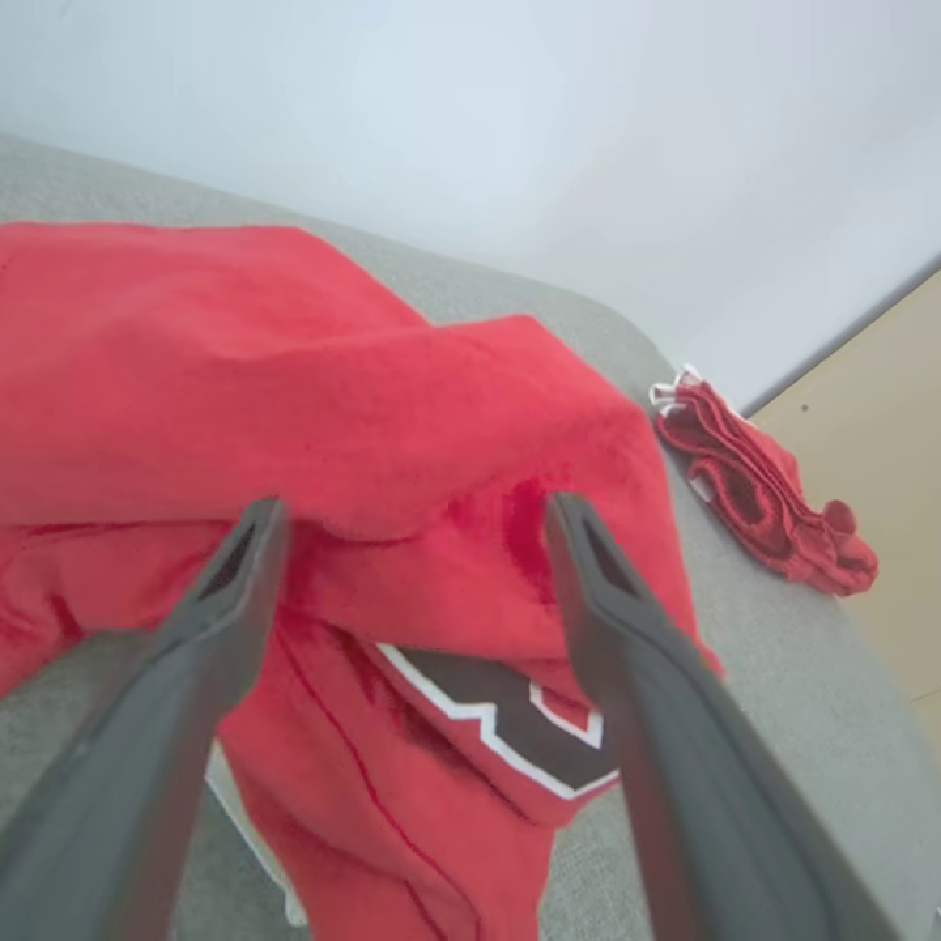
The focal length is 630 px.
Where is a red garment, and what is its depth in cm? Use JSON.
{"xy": [804, 544], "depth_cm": 37.6}
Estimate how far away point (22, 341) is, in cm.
13.2
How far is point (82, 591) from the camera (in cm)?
13.1
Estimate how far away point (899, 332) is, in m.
0.967
